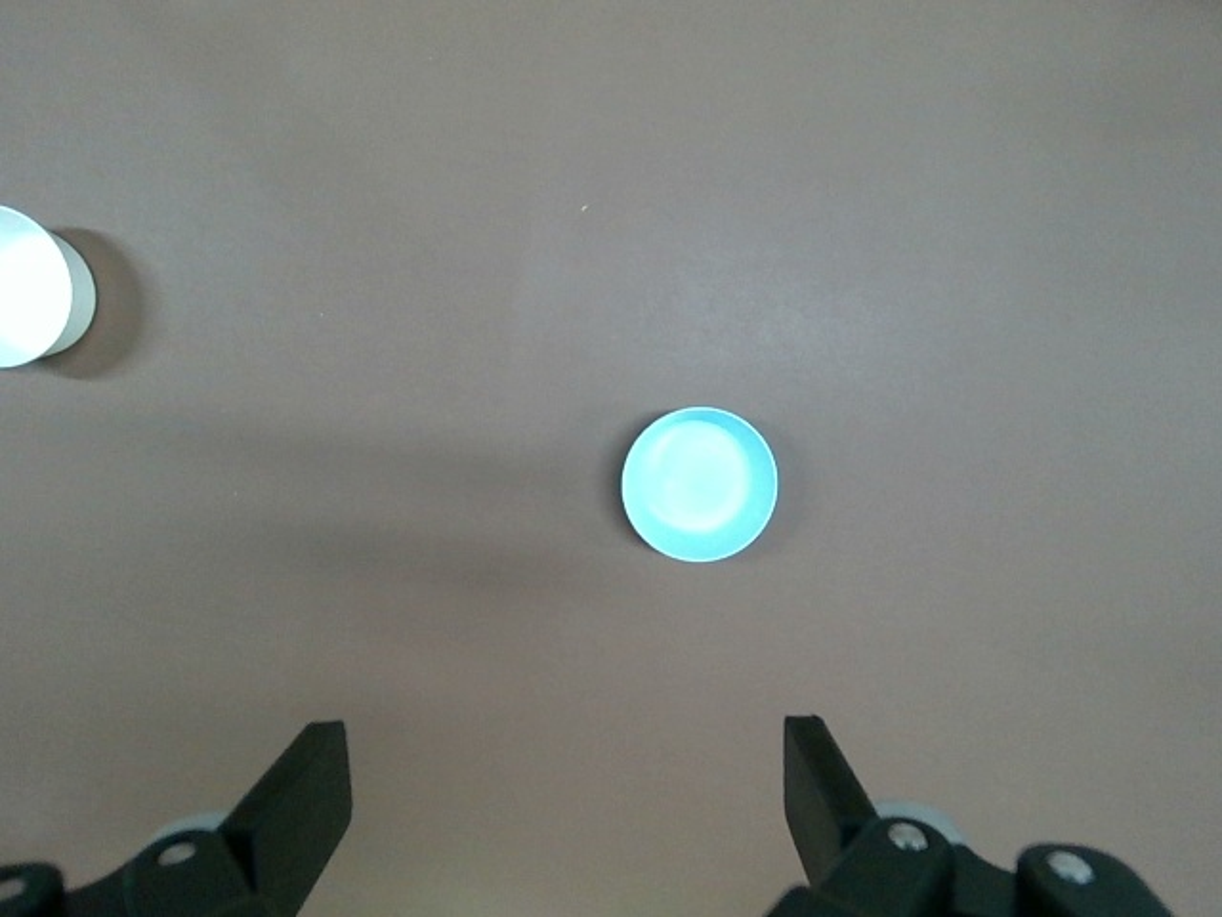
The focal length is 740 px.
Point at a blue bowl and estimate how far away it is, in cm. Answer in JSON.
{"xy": [697, 486], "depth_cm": 60.7}
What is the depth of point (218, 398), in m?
0.610
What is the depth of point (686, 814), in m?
0.652
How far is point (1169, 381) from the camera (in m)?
0.601
